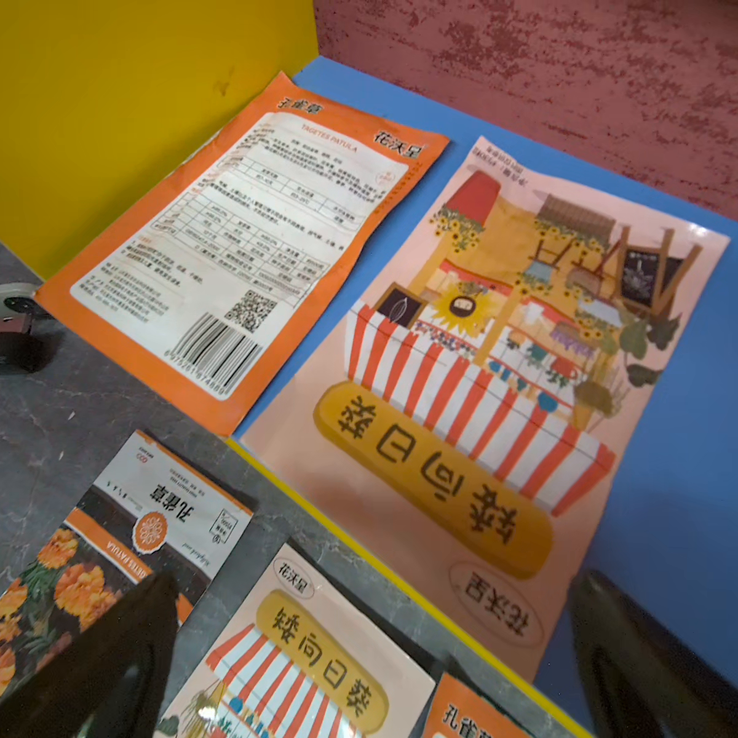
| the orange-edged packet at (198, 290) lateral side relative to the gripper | left |
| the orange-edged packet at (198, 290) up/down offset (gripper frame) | 3.4cm up |
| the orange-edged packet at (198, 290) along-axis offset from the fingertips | 10.7cm |
